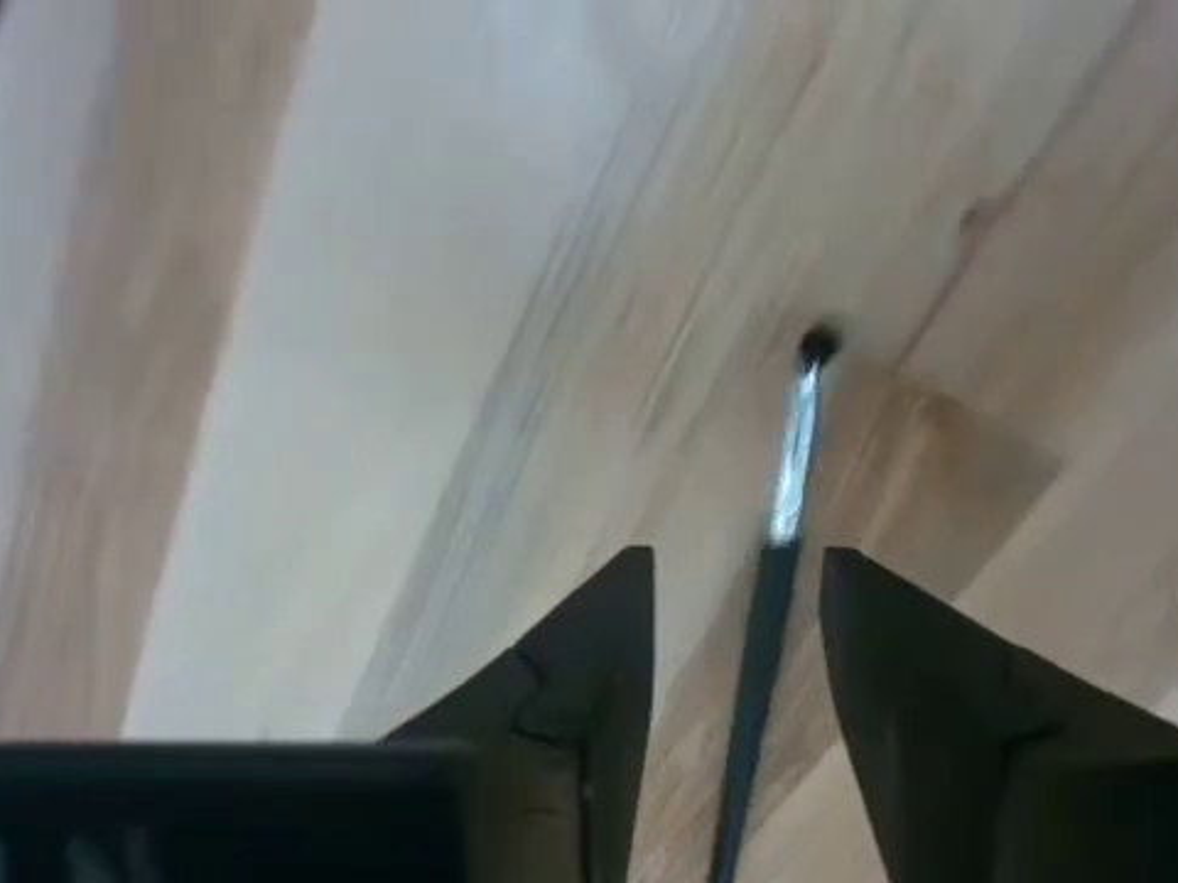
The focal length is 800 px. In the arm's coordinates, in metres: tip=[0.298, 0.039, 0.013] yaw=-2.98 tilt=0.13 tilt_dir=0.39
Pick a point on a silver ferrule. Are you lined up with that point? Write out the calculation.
Silver ferrule: at (798, 450)
Where the gripper would land: (751, 507)
Gap right in the image ~ 0.007 m
Gap up in the image ~ 0.010 m
Image right, in the arm's axes = (cos(yaw), sin(yaw)) = (cos(-2.98), sin(-2.98)) = (-0.987, -0.161)
Image up, in the arm's axes = (-sin(yaw), cos(yaw)) = (0.161, -0.987)
Move = gap right * image right + gap up * image up = 0.007 * (-0.987, -0.161) + 0.010 * (0.161, -0.987) = (-0.005, -0.011) m
New position = tip + move = (0.298, 0.039) + (-0.005, -0.011) = (0.293, 0.028) m
Distance to move = sqrt((-0.005)**2 + (-0.011)**2) = 0.012 m
Lined up (within 0.02 m)? 0.012 < 0.02, so yes
